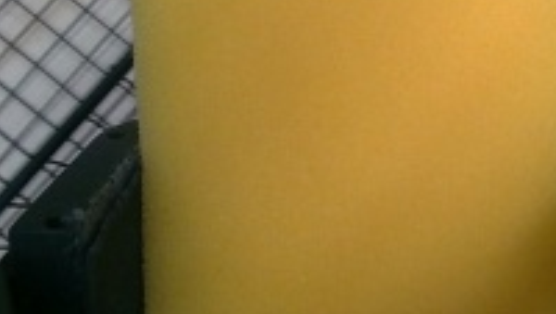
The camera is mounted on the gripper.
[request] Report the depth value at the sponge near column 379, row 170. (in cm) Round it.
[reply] Estimated at 8 centimetres.
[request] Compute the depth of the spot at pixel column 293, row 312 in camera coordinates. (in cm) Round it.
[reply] 8 centimetres.
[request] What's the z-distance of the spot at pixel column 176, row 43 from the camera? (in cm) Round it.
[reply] Around 8 centimetres.
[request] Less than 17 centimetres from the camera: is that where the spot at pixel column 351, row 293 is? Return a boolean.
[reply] true
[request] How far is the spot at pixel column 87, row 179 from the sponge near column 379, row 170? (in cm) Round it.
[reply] It comes to 4 centimetres.
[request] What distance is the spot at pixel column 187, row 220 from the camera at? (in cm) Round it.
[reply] Maybe 8 centimetres.
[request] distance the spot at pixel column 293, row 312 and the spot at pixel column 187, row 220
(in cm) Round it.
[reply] About 2 centimetres apart.
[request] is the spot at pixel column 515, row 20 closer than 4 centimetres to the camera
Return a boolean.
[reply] false
